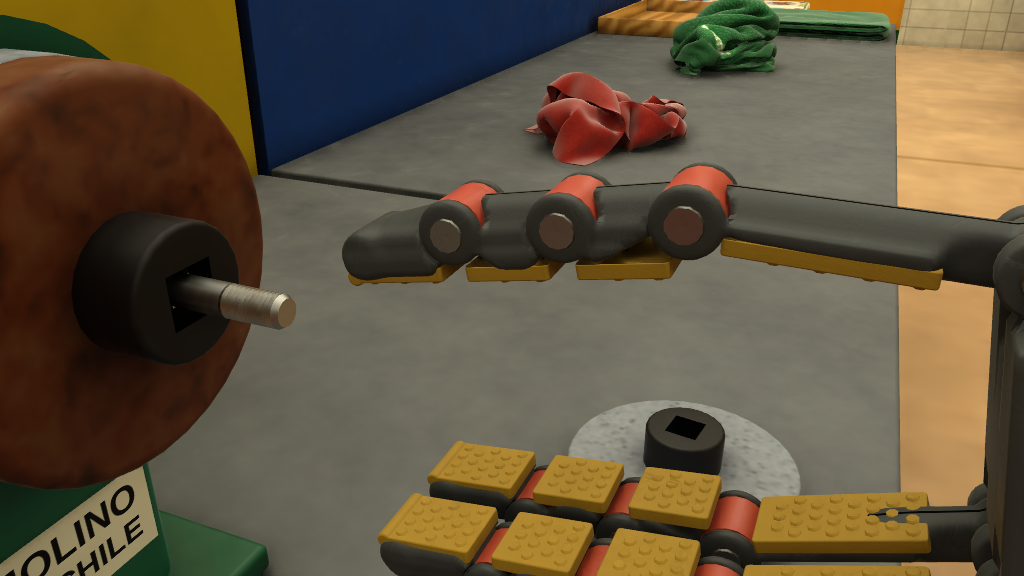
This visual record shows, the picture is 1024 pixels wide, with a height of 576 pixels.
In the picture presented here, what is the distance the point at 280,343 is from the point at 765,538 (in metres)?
0.487

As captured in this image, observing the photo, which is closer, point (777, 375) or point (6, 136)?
point (6, 136)

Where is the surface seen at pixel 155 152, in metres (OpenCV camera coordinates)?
(-0.104, -0.040, 0.242)

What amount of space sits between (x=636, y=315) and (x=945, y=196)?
10.732ft

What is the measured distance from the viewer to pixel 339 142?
3.750 ft

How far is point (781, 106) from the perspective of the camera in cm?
135.1

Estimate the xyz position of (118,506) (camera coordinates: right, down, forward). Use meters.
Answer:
(-0.160, 0.089, 0.337)

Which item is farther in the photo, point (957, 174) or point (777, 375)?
point (957, 174)

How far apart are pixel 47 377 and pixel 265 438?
11.82 inches

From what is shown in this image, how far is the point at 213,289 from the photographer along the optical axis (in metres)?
0.227

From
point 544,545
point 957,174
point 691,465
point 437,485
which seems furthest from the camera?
point 957,174

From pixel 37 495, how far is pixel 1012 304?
1.021 ft

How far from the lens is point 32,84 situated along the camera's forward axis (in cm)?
20.6

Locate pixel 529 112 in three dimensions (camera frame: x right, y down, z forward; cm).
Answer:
(2.8, -27.7, 130.9)

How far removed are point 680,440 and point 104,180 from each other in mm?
306

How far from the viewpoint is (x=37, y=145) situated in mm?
207

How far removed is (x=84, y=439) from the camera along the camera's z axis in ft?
0.773

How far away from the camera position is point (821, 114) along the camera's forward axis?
1.300 m

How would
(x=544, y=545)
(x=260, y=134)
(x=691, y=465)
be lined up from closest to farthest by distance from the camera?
1. (x=544, y=545)
2. (x=691, y=465)
3. (x=260, y=134)

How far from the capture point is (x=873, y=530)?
18.4 centimetres

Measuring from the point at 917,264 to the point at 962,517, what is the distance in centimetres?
7.0

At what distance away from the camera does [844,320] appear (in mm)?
658

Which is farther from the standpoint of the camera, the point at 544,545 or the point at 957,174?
the point at 957,174
